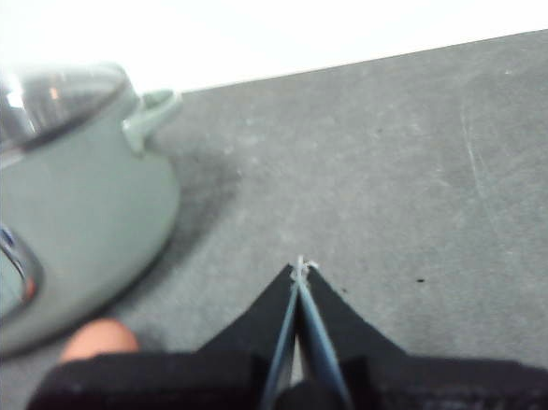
Relative to where the gripper currently aims, the egg near x=100, y=340 lies 117mm to the left and 97mm down.
The pot near x=81, y=204 lies to the gripper's left.
